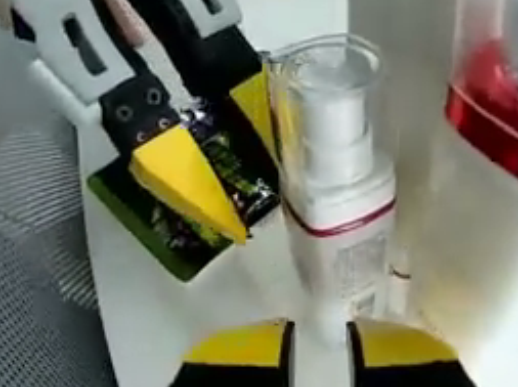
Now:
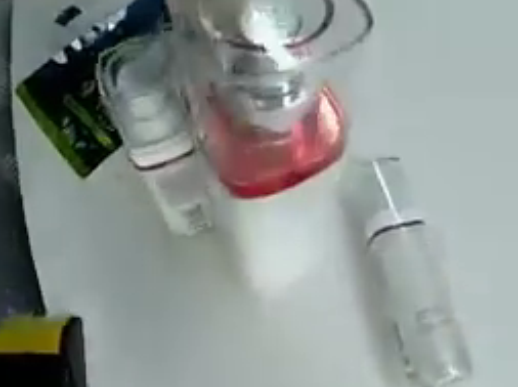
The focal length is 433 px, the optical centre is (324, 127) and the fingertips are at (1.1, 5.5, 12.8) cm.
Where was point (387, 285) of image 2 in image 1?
out of view
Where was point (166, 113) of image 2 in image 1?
[363, 145]
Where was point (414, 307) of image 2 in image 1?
out of view
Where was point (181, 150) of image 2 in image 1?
[375, 204]
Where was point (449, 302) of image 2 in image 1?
out of view
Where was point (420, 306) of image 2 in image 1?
out of view
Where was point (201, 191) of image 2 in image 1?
[381, 274]
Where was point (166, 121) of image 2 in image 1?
[361, 159]
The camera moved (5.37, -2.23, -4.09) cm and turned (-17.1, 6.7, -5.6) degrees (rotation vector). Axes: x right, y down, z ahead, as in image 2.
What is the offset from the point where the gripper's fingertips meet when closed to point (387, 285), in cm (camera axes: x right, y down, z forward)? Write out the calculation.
Same point in image 1: out of view, so can't triangulate
Depth by eye: about 19.6 cm
Right of the camera: about 3.1 cm
Down from the camera: about 7.6 cm
From the fingertips = (right, down, depth) - fingertips = (3.1, 7.6, 19.6) - (1.1, 5.5, 12.8) = (2.0, 2.1, 6.8) cm
If I closed now, would that point be between the fingertips? no
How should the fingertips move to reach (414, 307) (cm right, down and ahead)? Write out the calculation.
Same point in image 1: out of view, so can't triangulate
Depth by eye: about 18.4 cm
Right of the camera: about 4.1 cm
Down from the camera: about 8.3 cm
From the fingertips = (right, down, depth) - fingertips = (4.1, 8.3, 18.4) - (1.1, 5.5, 12.8) = (3.0, 2.8, 5.6) cm
If I closed now, would that point be between the fingertips? no
